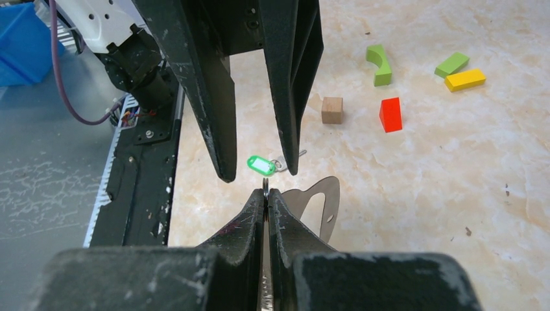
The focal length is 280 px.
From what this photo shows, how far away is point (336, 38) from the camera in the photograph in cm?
55.7

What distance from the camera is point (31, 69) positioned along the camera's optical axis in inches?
25.55

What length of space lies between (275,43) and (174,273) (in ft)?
0.302

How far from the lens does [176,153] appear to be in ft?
1.567

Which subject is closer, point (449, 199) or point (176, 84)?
point (449, 199)

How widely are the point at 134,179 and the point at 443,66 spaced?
0.533 meters

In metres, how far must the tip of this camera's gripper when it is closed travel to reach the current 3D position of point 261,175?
0.274

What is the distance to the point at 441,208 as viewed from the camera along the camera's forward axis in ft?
1.133

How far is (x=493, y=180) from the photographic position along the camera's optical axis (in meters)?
0.352

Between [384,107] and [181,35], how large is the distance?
36.1 centimetres

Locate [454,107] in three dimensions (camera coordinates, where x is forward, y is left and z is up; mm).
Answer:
(420, -272, 76)

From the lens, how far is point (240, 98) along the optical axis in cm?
51.9

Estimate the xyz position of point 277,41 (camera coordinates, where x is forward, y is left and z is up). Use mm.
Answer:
(104, -1, 43)

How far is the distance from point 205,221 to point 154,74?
0.906 feet

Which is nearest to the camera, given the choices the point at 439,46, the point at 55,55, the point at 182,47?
the point at 182,47

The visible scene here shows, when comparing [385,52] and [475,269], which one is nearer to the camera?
[475,269]

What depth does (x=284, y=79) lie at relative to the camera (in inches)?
4.31

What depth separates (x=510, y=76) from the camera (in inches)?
16.95

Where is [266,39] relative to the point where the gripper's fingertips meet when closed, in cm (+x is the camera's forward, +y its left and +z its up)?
(-4.5, -0.1, 6.4)

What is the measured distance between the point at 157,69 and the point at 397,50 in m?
0.432

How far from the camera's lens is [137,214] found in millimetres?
422

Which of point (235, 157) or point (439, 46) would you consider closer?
point (235, 157)

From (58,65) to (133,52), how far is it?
103mm

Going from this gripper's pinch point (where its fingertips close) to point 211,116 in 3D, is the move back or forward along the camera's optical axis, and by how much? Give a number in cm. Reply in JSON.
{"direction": "back", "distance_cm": 3.0}

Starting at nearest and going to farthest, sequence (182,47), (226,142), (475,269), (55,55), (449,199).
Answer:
(182,47)
(226,142)
(475,269)
(449,199)
(55,55)

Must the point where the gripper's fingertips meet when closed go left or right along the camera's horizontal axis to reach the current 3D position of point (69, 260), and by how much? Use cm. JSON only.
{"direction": "left", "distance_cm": 2.1}

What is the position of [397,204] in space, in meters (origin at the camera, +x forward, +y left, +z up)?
(0.359, -0.158, -0.060)
